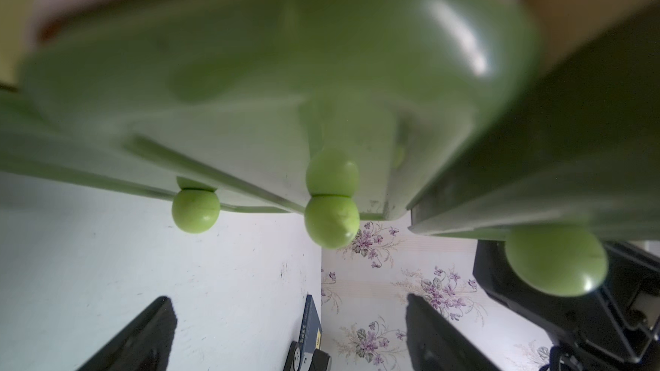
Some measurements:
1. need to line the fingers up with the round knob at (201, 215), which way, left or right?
left
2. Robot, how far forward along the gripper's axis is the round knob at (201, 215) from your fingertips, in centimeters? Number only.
3.7
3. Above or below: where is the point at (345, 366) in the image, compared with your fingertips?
below
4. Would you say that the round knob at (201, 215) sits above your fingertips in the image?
yes
